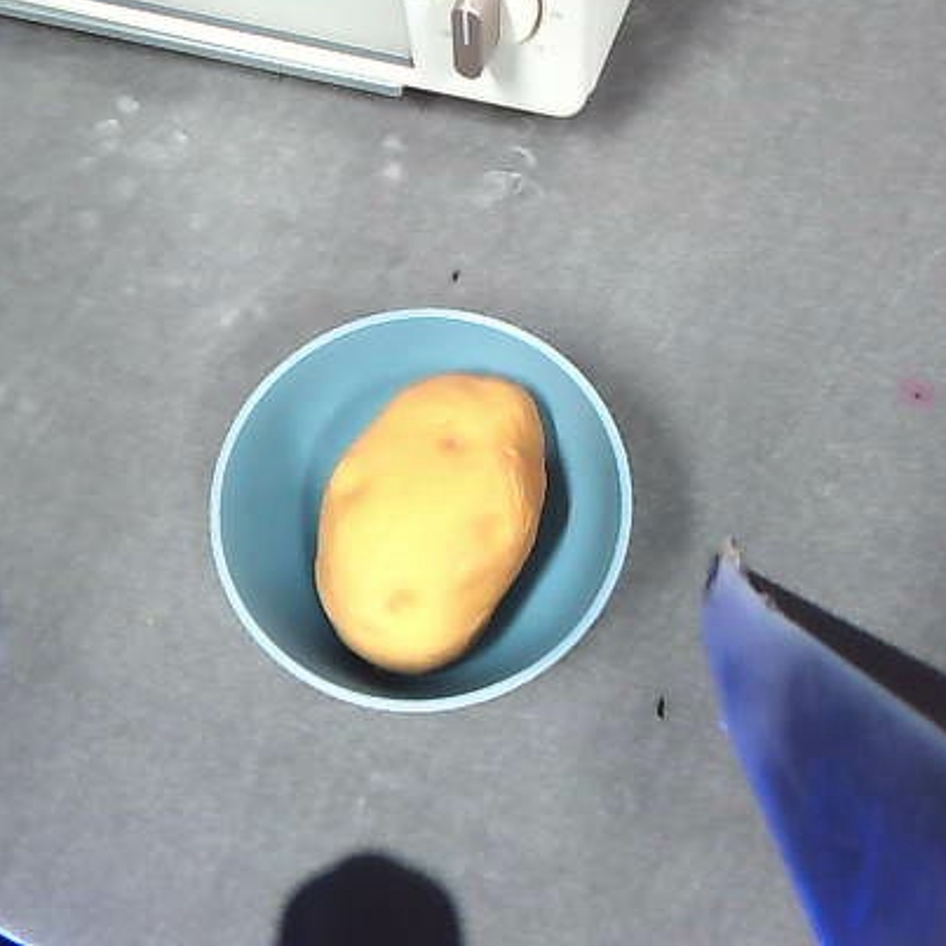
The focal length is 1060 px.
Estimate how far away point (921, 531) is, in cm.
32.6
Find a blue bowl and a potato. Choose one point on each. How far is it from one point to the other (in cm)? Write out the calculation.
Blue bowl: at (315, 404), depth ≈ 34.3 cm
Potato: at (435, 494), depth ≈ 29.8 cm
Gap across the image ≈ 4.3 cm
Depth gap = 34.3 − 29.8 = 4.5 cm
Total distance = √(gap across the image² + depth gap²) = √(4.3² + 4.5²) = 6.2 cm
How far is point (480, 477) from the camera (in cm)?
30.0
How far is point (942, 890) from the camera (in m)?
0.090
